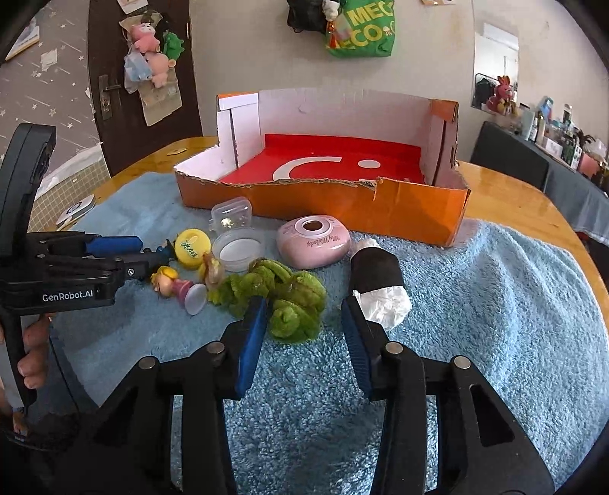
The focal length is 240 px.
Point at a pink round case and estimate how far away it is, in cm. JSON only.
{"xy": [314, 241], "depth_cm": 15.0}
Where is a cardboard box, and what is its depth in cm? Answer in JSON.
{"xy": [426, 212], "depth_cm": 15.0}
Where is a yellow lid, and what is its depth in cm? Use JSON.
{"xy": [193, 245], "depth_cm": 16.3}
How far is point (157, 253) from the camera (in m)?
0.156
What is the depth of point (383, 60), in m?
0.868
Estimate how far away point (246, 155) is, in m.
0.330
